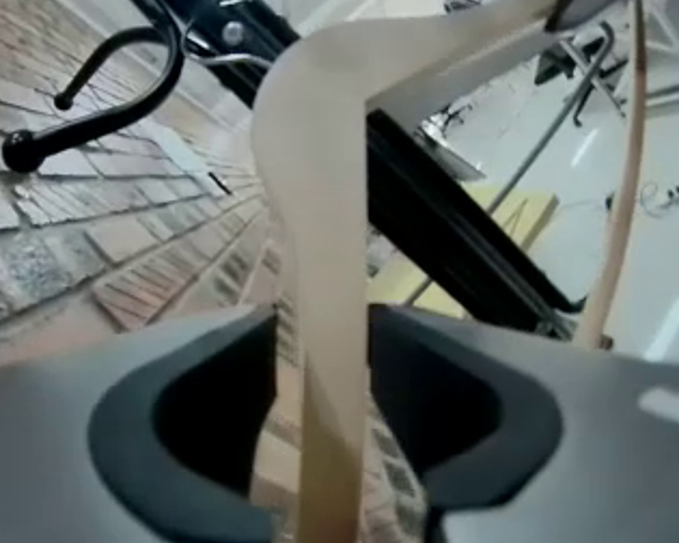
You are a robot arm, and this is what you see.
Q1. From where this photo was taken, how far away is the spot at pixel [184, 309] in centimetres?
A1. 33.1

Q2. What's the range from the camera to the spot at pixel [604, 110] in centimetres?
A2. 173.3

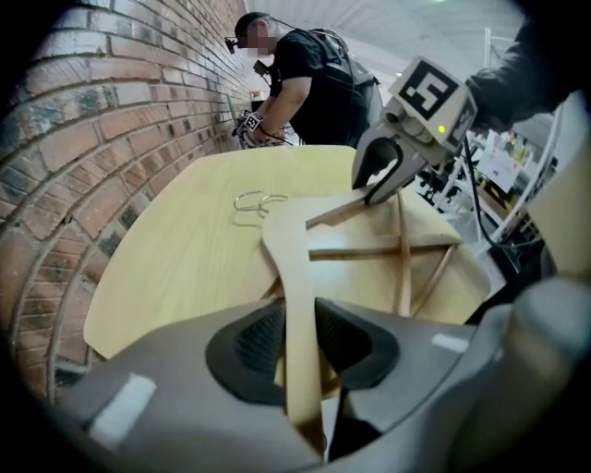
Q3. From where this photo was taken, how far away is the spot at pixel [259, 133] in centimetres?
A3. 57.8

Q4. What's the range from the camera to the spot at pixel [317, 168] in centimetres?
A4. 31.1

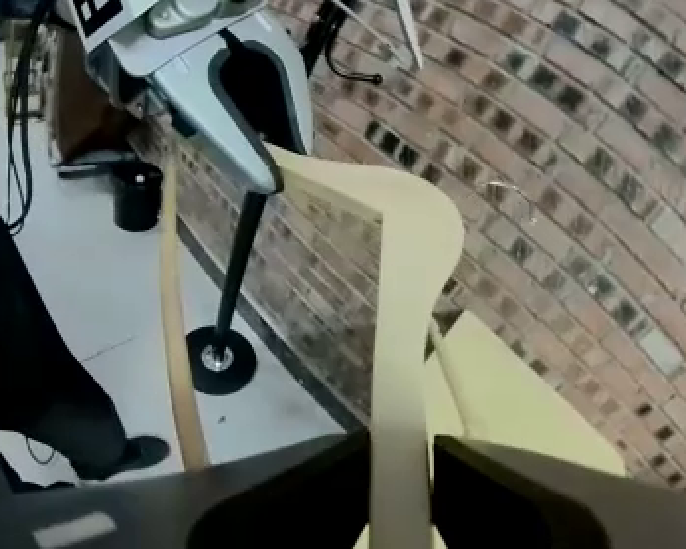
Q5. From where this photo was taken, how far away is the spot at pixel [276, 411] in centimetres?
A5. 106.1

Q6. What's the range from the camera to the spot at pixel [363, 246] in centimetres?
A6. 81.7

